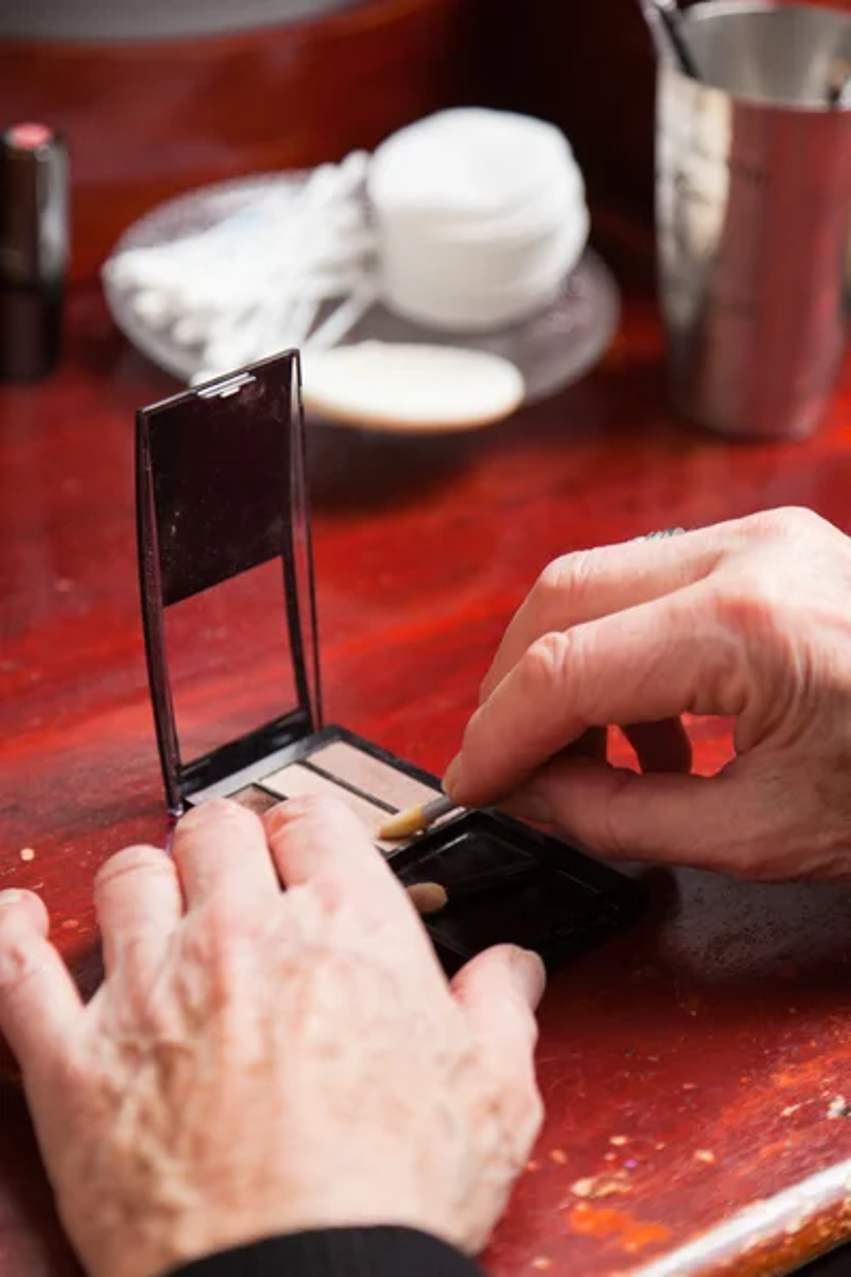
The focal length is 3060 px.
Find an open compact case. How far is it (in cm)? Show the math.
Position in the image: (264, 526)
Edge pixels: (141, 411), (545, 960)
Size in the image = sqrt((545 - 141)**2 + (960 - 411)**2) = 682 px
Physical size ~ 12.8 cm
Distance from the camera = focal length * physical size / size in the image = 3060 * 12.8 / 682 = 57.4 cm
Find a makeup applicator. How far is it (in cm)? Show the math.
Position in the image: (415, 818)
Edge pixels: (379, 835), (456, 803)
Size in the image = sqrt((456 - 379)**2 + (835 - 803)**2) = 83 px
Physical size ~ 1.5 cm
Distance from the camera = focal length * physical size / size in the image = 3060 * 1.5 / 83 = 55.3 cm
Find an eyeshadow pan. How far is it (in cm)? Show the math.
Position in the image: (328, 788)
Edge pixels: (277, 771), (398, 843)
Size in the image = sqrt((398 - 277)**2 + (843 - 771)**2) = 141 px
Physical size ~ 2.7 cm
Distance from the camera = focal length * physical size / size in the image = 3060 * 2.7 / 141 = 58.6 cm
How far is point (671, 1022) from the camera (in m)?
0.548
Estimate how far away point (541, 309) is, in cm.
78.9
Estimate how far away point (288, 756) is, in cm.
60.1
